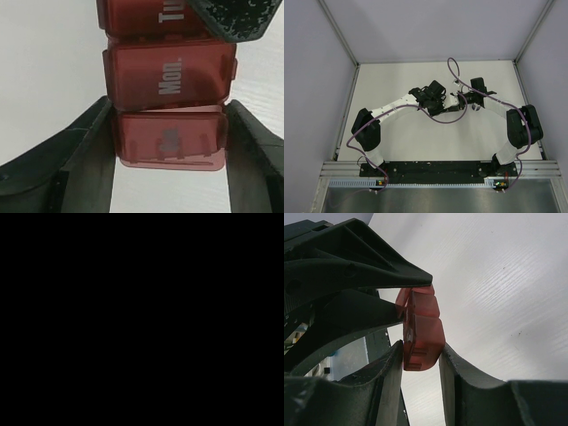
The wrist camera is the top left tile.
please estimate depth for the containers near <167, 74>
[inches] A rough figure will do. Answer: It's 5 inches away.
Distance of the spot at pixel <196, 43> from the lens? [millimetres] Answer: It's 110 millimetres away.
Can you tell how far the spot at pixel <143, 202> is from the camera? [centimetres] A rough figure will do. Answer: Maybe 32 centimetres.
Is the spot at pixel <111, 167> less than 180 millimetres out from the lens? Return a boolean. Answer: true
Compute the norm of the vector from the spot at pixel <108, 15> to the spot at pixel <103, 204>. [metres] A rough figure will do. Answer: It's about 0.06 metres.
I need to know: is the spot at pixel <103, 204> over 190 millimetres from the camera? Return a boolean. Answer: false
